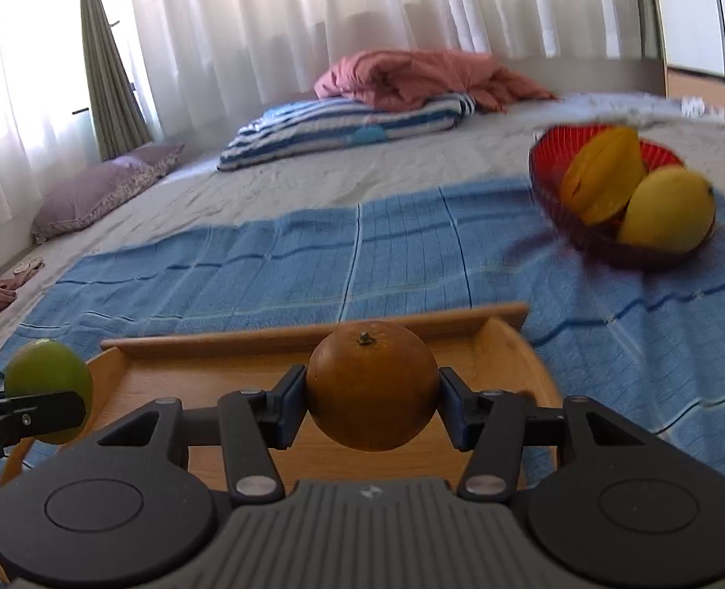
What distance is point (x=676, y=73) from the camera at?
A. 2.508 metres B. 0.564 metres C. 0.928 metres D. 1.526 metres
C
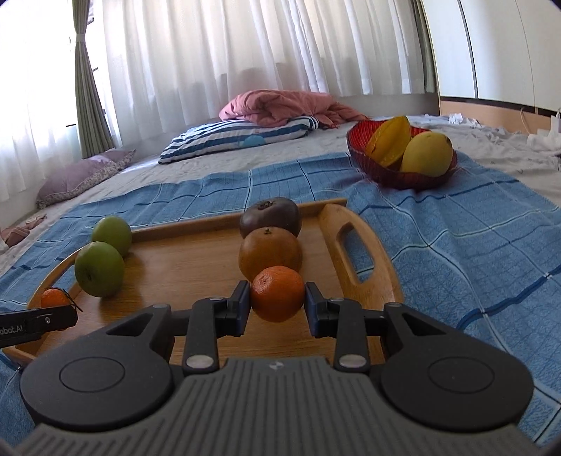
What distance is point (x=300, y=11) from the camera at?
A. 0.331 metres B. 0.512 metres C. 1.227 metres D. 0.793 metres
C
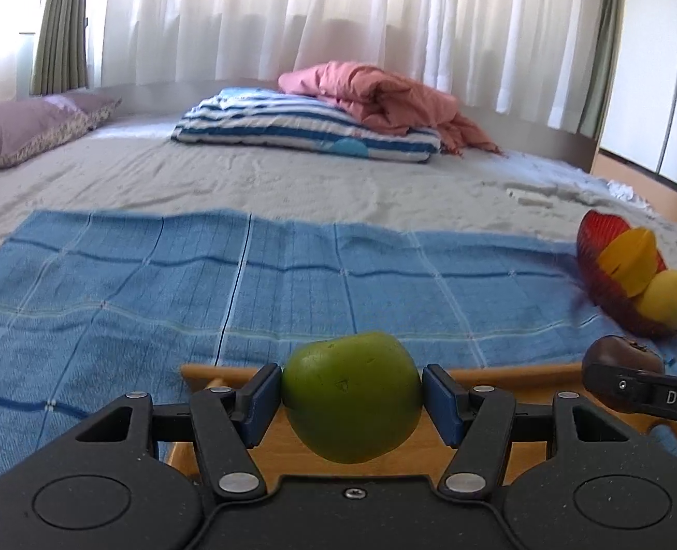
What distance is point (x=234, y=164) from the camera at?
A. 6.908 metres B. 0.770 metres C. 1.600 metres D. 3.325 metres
B
